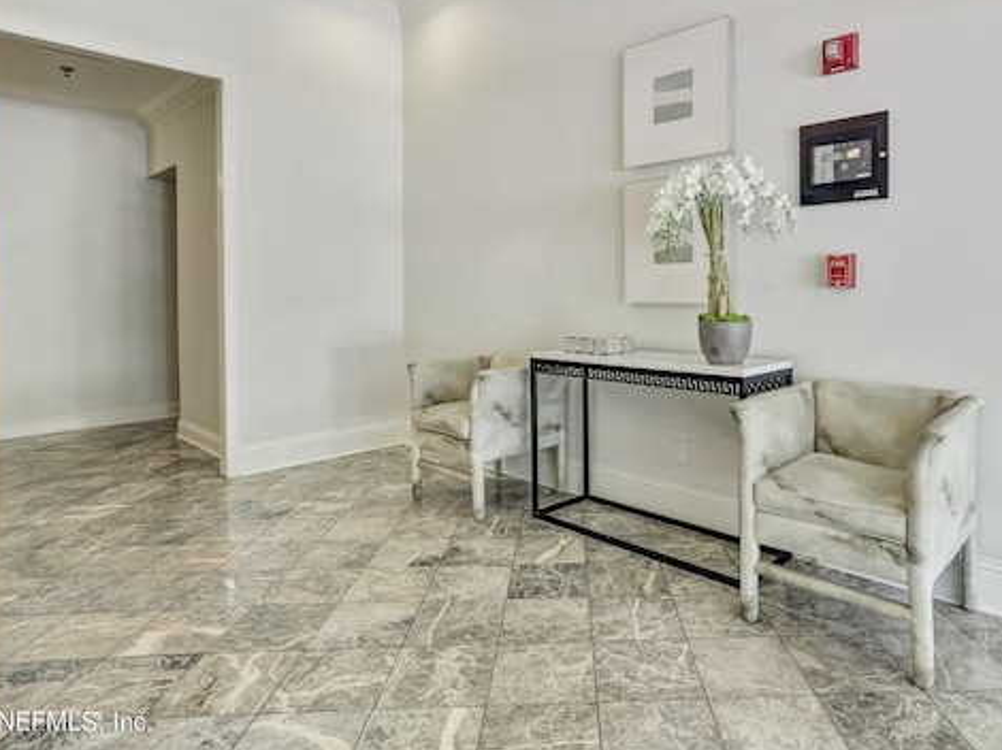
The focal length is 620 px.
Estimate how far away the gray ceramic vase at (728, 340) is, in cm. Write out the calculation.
Opposite edges: (698, 340), (751, 340)
Real size ~ 21.7 cm
Size in pixels = 751 - 698 = 53 px
Depth = focal length * real size / size in pixels = 620 * 21.7 / 53 = 253.8 cm
